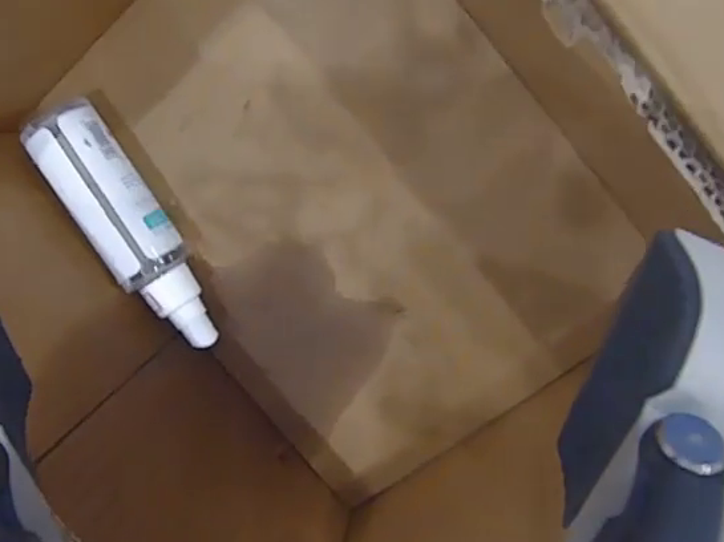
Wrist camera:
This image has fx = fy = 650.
- Longest side of the small white bottle at column 72, row 144 — how long, in inches? Digits only.
= 5.5
- Any idea how wide the small white bottle at column 72, row 144 is, in inches? Digits only.
= 1.4
